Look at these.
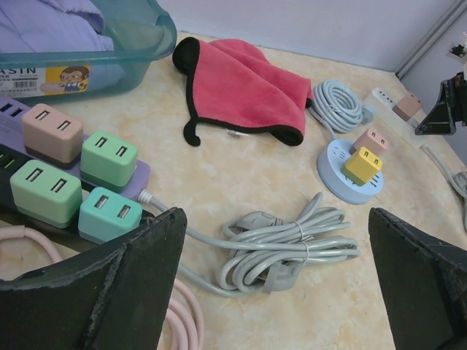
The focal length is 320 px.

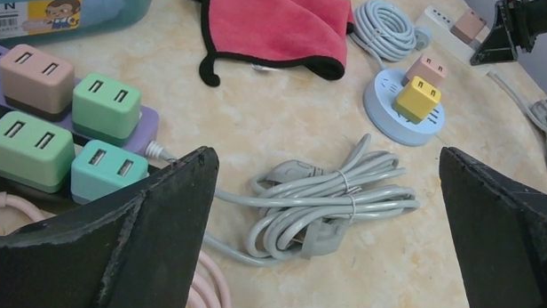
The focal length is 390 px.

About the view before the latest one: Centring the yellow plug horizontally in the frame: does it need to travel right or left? left
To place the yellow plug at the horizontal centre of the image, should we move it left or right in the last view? left
